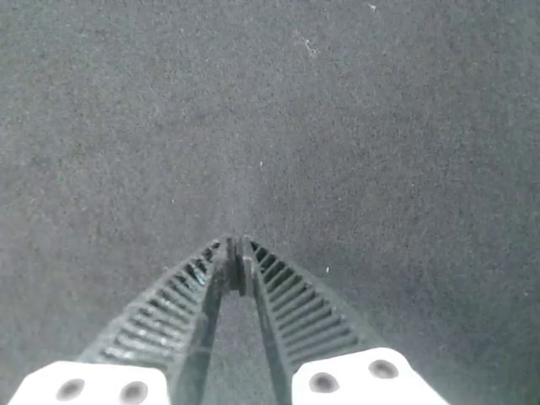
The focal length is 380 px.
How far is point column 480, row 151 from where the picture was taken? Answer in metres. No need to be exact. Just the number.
0.14
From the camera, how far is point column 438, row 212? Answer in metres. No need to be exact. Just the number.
0.14
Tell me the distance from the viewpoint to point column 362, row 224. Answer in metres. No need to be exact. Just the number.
0.15
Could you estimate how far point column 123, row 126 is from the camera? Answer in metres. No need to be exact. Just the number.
0.16
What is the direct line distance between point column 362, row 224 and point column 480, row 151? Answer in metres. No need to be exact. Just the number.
0.05
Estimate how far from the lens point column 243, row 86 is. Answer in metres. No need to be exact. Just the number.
0.15
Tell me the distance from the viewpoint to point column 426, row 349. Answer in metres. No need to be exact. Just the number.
0.14
